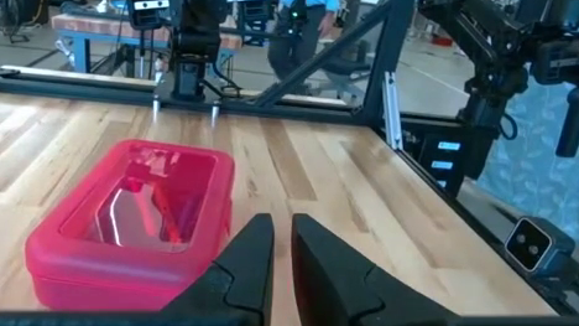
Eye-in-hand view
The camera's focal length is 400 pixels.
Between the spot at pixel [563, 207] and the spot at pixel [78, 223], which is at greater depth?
the spot at pixel [563, 207]
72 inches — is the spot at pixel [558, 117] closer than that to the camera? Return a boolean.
false
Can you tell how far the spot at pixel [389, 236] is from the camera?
18.0 inches
